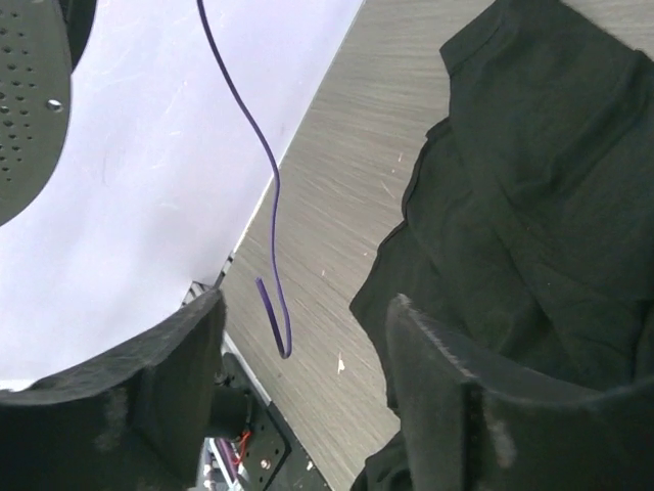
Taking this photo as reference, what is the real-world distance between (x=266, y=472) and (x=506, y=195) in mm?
397

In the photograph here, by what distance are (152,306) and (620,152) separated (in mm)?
729

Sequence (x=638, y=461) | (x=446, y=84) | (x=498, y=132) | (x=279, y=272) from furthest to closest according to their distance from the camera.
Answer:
(x=279, y=272) > (x=446, y=84) > (x=498, y=132) > (x=638, y=461)

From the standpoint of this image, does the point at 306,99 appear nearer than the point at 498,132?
No

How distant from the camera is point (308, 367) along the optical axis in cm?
52.0

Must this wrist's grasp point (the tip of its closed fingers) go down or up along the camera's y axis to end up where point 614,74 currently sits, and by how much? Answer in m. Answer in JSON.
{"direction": "up", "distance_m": 0.155}

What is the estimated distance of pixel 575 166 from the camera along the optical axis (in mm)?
343

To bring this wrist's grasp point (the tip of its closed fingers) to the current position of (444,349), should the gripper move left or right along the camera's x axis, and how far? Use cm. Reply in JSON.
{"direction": "right", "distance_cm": 3.3}

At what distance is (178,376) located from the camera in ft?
0.312

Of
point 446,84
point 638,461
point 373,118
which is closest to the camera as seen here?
point 638,461

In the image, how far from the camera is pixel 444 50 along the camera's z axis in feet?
1.689

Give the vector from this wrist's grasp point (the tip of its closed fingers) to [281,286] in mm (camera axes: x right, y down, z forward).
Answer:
(-56, 37, 462)

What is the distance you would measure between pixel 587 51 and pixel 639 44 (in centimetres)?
3.6

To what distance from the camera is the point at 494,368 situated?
0.085 metres

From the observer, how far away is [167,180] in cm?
71.8

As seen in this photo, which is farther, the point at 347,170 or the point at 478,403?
the point at 347,170

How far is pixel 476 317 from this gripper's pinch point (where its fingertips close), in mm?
225

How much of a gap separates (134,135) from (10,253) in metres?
0.253

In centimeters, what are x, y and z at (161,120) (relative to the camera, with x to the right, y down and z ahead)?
(-25.6, -19.4, 67.8)

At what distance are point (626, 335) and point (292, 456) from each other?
1.188 feet

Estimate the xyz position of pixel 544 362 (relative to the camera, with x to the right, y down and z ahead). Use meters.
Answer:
(0.138, 0.075, 0.283)

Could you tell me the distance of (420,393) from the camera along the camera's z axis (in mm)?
102

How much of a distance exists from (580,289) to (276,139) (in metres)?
0.594

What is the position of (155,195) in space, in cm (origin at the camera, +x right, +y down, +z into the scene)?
(-28.2, -8.2, 71.8)

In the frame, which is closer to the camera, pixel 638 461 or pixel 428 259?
pixel 638 461

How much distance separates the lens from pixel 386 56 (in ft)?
1.968

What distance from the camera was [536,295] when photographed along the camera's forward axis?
304mm
